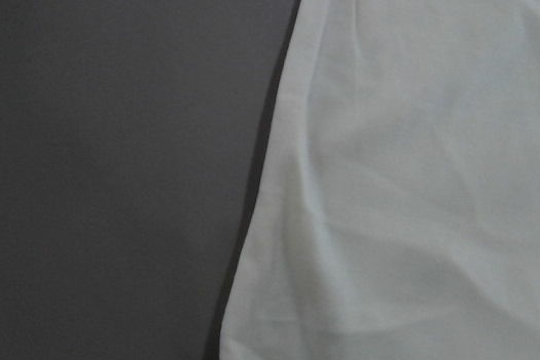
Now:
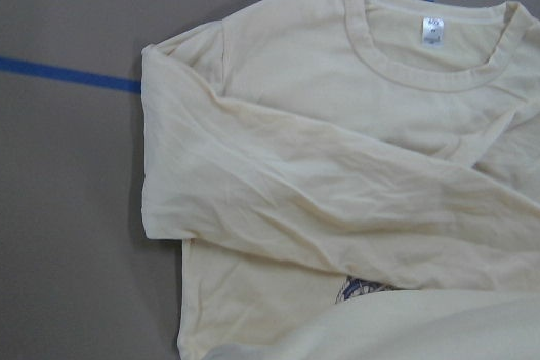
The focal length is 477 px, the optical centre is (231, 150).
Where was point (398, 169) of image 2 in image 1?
out of view
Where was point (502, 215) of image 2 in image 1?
out of view
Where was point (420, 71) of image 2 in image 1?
out of view
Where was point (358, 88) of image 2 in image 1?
out of view
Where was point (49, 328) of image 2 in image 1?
out of view
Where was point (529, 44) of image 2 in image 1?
out of view
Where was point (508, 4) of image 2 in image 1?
out of view
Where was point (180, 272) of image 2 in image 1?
out of view
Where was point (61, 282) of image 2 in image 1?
out of view
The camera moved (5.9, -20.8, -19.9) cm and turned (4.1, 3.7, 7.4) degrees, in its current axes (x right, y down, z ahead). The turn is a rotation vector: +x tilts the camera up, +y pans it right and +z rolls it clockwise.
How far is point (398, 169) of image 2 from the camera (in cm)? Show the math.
In image 1: out of view, so can't triangulate
Depth ≈ 41.4 cm
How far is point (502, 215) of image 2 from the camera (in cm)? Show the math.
In image 1: out of view, so can't triangulate
Depth ≈ 43.3 cm
